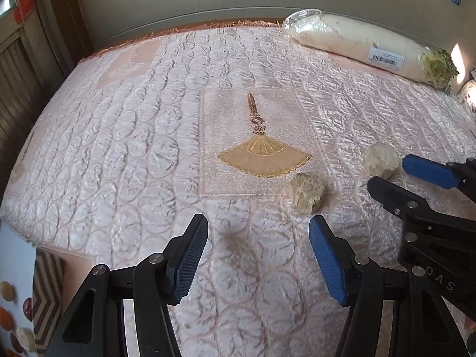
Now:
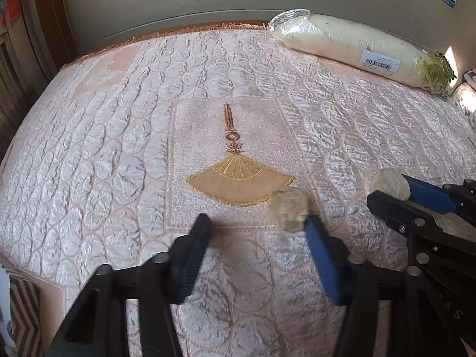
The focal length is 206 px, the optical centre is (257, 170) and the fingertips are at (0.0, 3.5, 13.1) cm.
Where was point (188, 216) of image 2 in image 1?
[220, 185]
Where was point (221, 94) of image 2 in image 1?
[244, 85]
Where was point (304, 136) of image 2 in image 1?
[319, 121]
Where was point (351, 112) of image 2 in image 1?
[359, 103]
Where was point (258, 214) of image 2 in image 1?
[281, 184]
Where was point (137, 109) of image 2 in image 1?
[167, 97]
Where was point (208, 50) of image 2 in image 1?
[228, 46]
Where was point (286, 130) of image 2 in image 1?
[303, 116]
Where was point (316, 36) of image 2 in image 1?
[327, 34]
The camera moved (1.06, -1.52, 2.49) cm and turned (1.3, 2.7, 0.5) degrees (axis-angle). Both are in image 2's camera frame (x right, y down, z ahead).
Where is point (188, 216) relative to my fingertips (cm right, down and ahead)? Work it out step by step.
In image 1: (220, 185)
Lens distortion: too large to triangulate
Depth ≈ 12.9 cm
Right of the camera ≈ -4.6 cm
Down from the camera ≈ 3.1 cm
From the fingertips = (right, down, depth) − fingertips = (-4.6, 3.1, 12.9) − (0.0, 3.5, 13.1) = (-4.6, -0.4, -0.2) cm
Is that point where the fingertips would close? maybe
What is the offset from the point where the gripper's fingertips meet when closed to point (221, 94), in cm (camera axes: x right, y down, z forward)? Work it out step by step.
In image 1: (244, 85)
Lens distortion: small
Corrected for the turn = (244, 85) rotated by (-1.3, -2.7, -0.5) degrees = (234, 90)
Shift in x = 234 − 221 = 13 px
Pixels from centre = 234 − 257 = -23 px
Depth = (focal length × move right − pixels from centre × move ahead) ÷ shift = (206 × 1.06 − (-23) × 2.49) ÷ 13 = (218.36 − (-57.27)) ÷ 13 = 275.63 ÷ 13 = 21.2 cm
Right of the camera ≈ -3.9 cm
Down from the camera ≈ -8.3 cm
From the fingertips = (right, down, depth) − fingertips = (-3.9, -8.3, 21.2) − (0.0, 3.5, 13.1) = (-3.9, -11.8, 8.1) cm
Is that point where the fingertips would close? no
